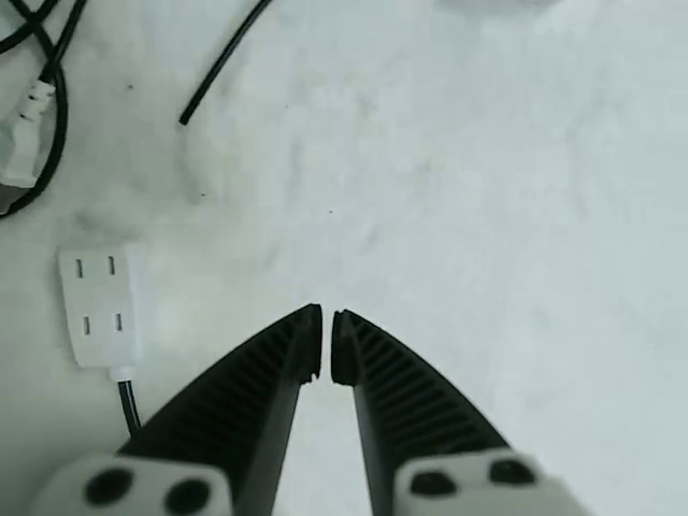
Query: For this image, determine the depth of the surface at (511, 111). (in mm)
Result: 202 millimetres
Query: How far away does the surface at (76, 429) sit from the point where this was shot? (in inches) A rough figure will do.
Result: 8 inches
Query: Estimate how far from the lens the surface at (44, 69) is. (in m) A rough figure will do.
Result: 0.19 metres
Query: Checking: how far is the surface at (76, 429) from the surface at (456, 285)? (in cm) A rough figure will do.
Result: 17 centimetres
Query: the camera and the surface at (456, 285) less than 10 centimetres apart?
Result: no
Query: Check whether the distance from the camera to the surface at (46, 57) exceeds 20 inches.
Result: no
